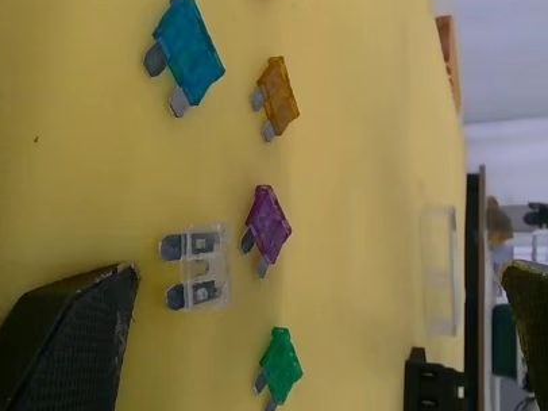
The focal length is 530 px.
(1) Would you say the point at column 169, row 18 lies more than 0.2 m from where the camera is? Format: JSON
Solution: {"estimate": false}
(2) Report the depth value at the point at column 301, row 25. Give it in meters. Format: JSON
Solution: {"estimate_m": 0.184}
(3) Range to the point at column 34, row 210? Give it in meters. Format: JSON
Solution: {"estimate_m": 0.079}
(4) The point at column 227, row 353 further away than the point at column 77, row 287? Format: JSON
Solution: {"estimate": true}
